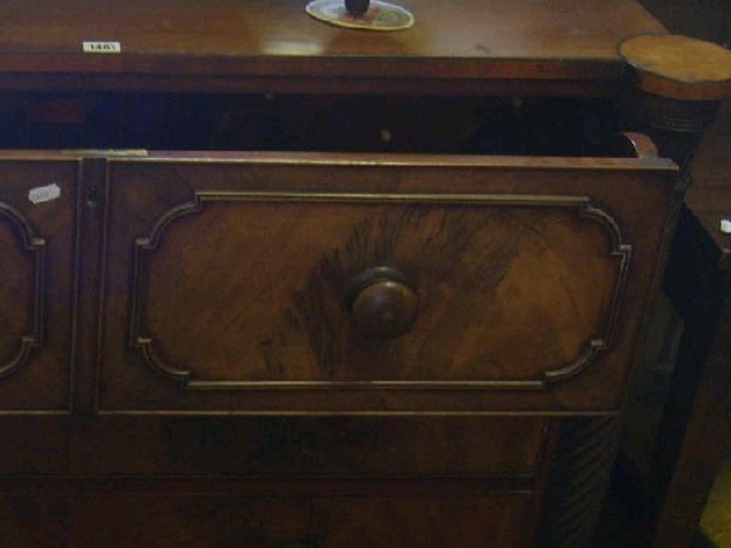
Check the length of the white ceramic disc located at x=361, y=22. Round it. Reply in plain English.
I make the white ceramic disc located at x=361, y=22 about 0.1 m.
Estimate how far the top drawer located at x=23, y=284 lies from the white ceramic disc located at x=361, y=22 in the physical scene. Round it. Reply in plain English.
Somewhere around 0.4 m.
